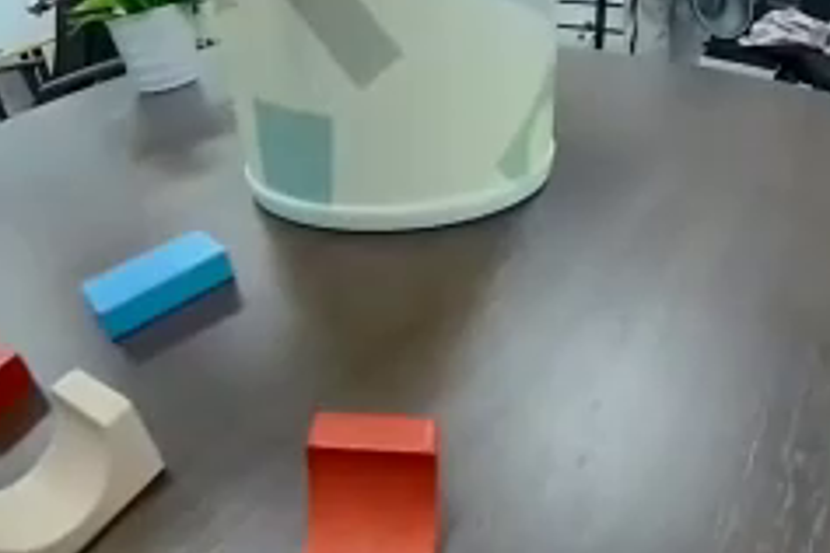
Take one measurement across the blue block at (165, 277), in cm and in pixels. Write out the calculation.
True size ≈ 5.9 cm
Edges: (94, 313), (223, 249)
Size in the image = √((223 - 94)² + (313 - 249)²) = 144 px
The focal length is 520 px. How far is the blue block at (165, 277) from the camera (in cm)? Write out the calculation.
Depth = focal length · true size / size in the image = 520 · 5.9 / 144 = 21.3 cm
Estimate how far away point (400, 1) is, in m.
0.18
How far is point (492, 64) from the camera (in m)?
0.20
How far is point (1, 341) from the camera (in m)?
0.22
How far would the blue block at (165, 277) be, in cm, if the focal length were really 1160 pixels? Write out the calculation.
Depth = focal length · true size / size in the image = 1160 · 5.9 / 144 = 47.5 cm
